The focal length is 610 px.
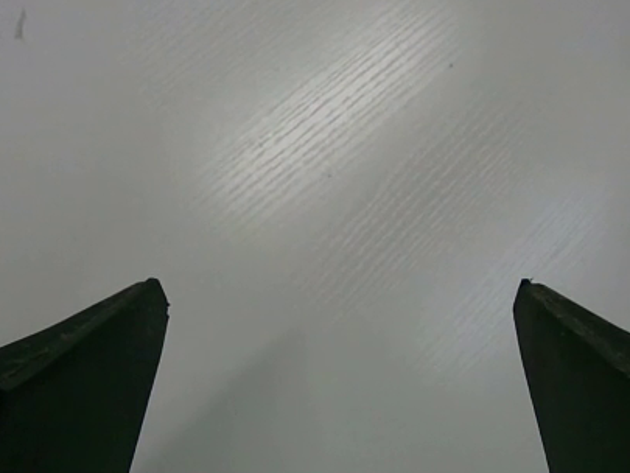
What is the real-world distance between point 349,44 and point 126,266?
0.530 ft

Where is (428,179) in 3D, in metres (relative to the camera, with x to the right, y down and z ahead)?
(0.063, -0.031, 0.332)

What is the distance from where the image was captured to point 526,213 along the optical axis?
345 mm

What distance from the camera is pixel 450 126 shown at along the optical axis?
336 millimetres

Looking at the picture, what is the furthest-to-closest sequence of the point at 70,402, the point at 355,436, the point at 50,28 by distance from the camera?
the point at 355,436 > the point at 50,28 > the point at 70,402

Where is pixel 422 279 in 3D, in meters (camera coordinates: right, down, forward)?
(0.059, 0.023, 0.329)

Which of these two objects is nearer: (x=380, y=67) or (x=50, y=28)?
(x=50, y=28)

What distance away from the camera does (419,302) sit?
328 millimetres

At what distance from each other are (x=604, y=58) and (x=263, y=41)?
212mm

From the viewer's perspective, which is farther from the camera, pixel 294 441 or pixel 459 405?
pixel 459 405

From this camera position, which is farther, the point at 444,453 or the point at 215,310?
the point at 444,453

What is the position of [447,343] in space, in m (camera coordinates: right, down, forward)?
(0.073, 0.058, 0.331)

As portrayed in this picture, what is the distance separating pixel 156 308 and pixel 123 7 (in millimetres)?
204

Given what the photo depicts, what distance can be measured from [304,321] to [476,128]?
14.5 cm

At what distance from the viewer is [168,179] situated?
11.88 inches

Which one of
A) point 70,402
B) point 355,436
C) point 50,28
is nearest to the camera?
point 70,402

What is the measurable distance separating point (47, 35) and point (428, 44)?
194 millimetres

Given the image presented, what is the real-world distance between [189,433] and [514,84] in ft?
0.850

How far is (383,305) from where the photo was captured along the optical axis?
1.063 ft

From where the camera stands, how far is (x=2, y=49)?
28.8 cm

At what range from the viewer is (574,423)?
10.7 cm

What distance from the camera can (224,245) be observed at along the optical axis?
30.7 centimetres

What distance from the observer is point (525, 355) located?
0.462 feet
